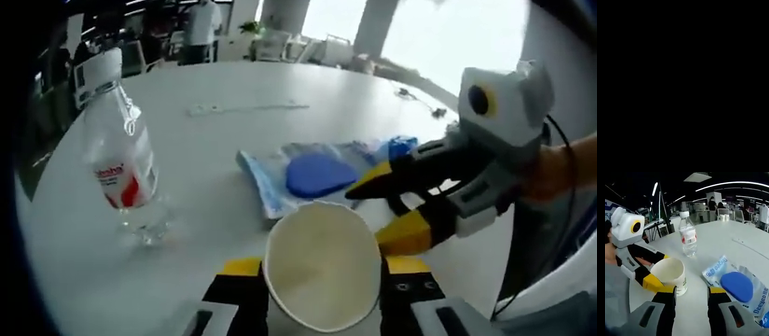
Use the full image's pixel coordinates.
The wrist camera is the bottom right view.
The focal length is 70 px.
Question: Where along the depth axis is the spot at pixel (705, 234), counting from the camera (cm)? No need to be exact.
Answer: 47

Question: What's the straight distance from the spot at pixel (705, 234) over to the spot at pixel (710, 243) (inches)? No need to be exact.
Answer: 5

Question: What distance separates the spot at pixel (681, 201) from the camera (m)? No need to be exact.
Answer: 4.31

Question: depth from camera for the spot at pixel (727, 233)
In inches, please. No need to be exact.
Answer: 17

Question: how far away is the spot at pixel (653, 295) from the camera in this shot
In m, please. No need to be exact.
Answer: 0.18

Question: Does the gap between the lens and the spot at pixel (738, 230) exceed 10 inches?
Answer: yes

